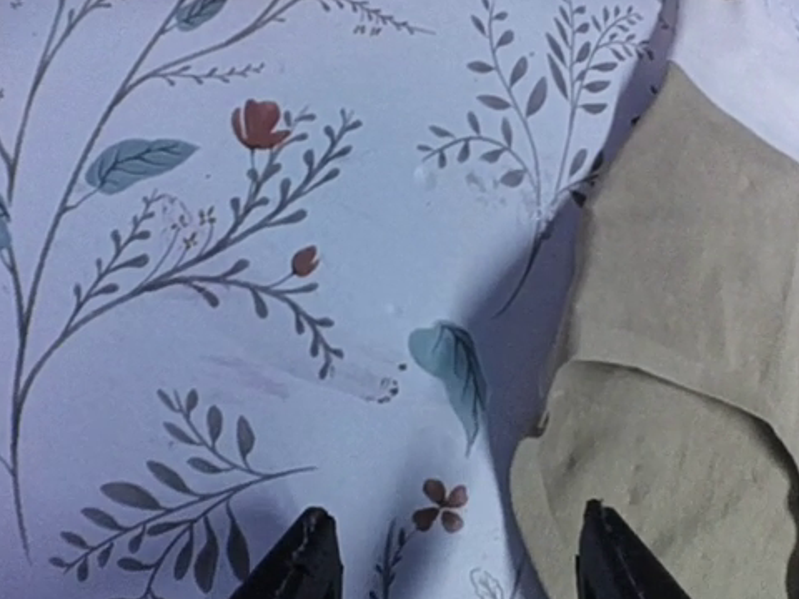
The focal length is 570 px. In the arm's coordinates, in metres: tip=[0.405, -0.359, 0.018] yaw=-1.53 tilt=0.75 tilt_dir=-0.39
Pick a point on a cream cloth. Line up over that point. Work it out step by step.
Cream cloth: pixel (764, 395)
Going straight down, the gripper lands at: (431, 513)
Gap right in the picture: about 0.104 m
Gap up in the picture: about 0.020 m
Picture right, in the arm's axes = (cos(yaw), sin(yaw)) = (cos(-1.53), sin(-1.53)) = (0.041, -0.999)
Picture up, in the arm's axes = (-sin(yaw), cos(yaw)) = (0.999, 0.041)
Move = gap right * picture right + gap up * picture up = 0.104 * (0.041, -0.999) + 0.020 * (0.999, 0.041) = (0.024, -0.103) m
Target = tip + move = (0.405, -0.359) + (0.024, -0.103) = (0.429, -0.462) m
Length of the move = sqrt(0.024^2 + (-0.103)^2) = 0.106 m
Lined up already (within 0.02 m)? 0.106 >= 0.02, so no
